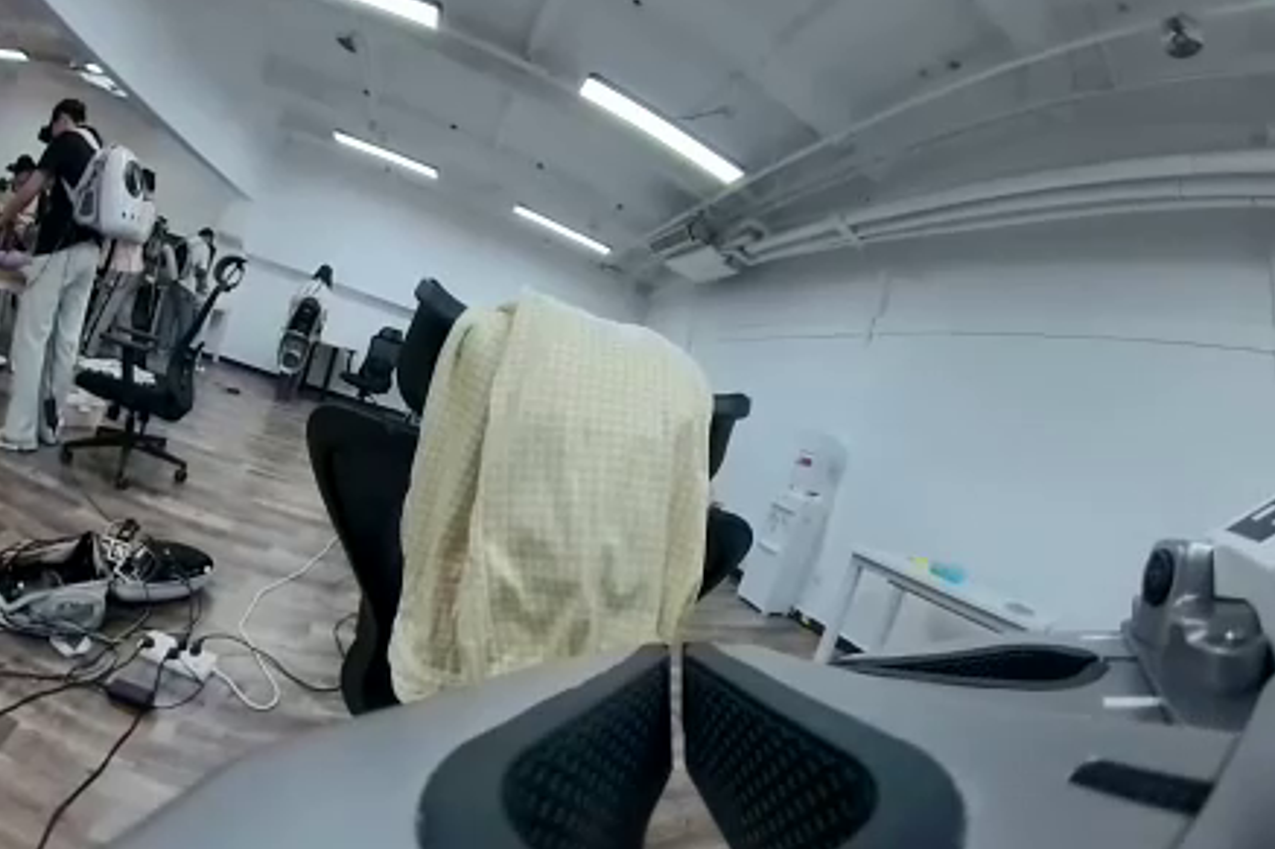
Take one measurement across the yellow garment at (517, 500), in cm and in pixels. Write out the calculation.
Actual size ≈ 18.3 cm
Opposite edges: (409, 490), (705, 520)
Size in the image = √((705 - 409)² + (520 - 490)²) = 298 px
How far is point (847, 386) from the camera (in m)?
3.088
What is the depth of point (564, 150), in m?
4.003
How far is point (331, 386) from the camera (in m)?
4.604
